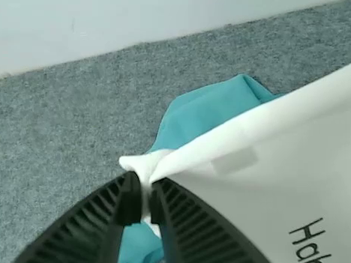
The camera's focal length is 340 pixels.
Guess how far the teal shirt located at 209,117 is from the lens.
That's 29.1 cm.
What's the range from the camera to the point at 272,79?
The depth is 35.4 cm.
Depth estimate for the point at 80,5, please.
Somewhere near 36.2 cm.
